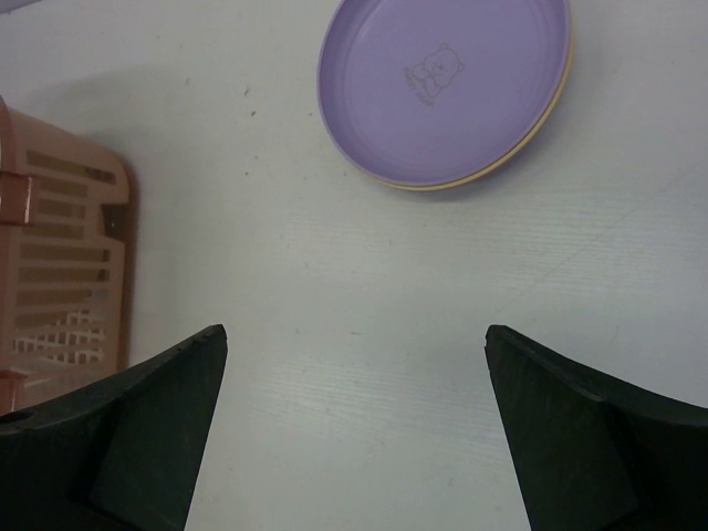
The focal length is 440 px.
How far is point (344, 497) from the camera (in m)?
0.390
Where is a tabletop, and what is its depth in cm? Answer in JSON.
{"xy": [332, 266], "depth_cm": 40.6}
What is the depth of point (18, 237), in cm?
38.3
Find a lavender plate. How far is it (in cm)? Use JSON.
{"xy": [444, 89], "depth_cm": 36.3}
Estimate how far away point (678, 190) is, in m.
0.297
